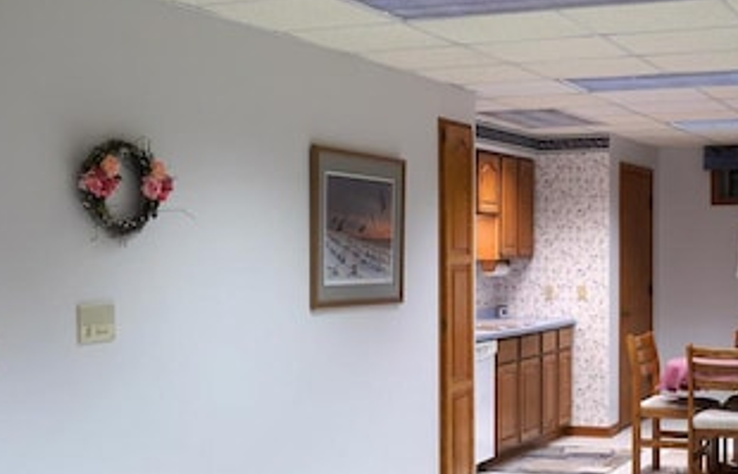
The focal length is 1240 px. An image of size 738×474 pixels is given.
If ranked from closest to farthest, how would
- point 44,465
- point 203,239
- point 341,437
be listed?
point 44,465 → point 203,239 → point 341,437

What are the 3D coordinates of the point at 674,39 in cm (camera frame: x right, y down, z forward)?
(123, -79, 496)

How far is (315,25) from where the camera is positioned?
474cm

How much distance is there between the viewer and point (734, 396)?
24.4 ft

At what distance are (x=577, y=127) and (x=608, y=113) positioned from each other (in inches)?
35.2

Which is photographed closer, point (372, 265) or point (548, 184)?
point (372, 265)

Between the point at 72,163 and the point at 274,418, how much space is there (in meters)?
1.46

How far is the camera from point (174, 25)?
436cm

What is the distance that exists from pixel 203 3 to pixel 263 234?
36.7 inches

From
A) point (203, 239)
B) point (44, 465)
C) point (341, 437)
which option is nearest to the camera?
point (44, 465)

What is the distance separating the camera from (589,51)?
5266 millimetres

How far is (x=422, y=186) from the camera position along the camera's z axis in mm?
6069

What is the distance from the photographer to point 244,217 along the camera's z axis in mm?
4700

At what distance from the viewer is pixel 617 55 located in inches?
212

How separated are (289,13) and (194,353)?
1.27 metres

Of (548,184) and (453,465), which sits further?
(548,184)

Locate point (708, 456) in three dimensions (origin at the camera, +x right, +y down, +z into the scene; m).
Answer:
(2.01, 1.30, 7.19)

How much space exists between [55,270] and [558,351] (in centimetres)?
569

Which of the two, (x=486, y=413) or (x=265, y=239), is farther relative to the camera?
(x=486, y=413)

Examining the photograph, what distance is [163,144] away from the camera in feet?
14.0

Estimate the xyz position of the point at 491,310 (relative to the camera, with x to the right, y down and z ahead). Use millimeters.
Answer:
(949, 571, 9512)

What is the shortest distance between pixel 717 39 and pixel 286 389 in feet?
7.31

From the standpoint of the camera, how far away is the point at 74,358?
388cm
